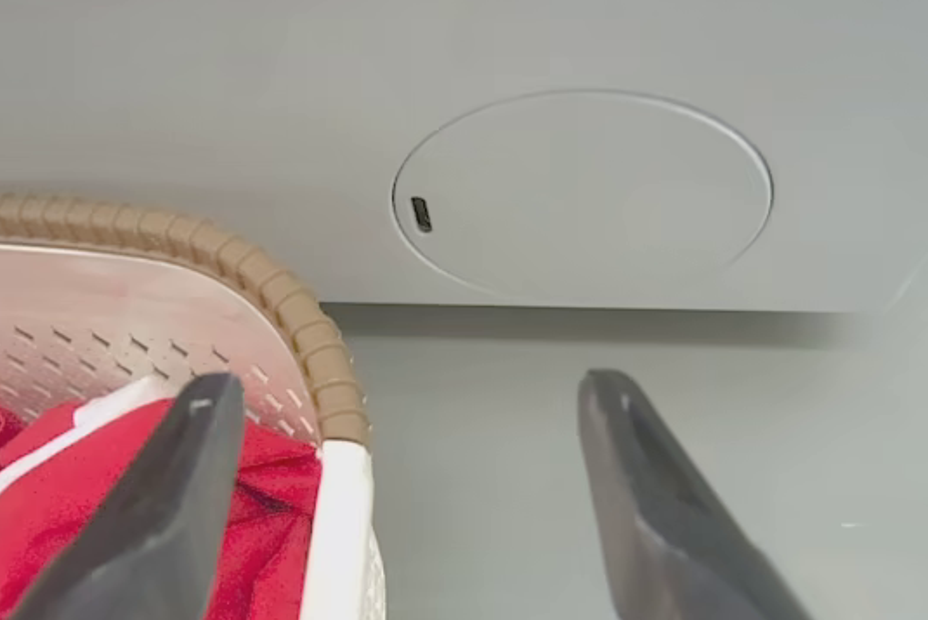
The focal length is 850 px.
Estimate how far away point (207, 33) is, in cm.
23.0
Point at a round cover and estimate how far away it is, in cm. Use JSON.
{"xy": [580, 195], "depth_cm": 28.4}
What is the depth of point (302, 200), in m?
0.29
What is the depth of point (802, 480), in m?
0.31
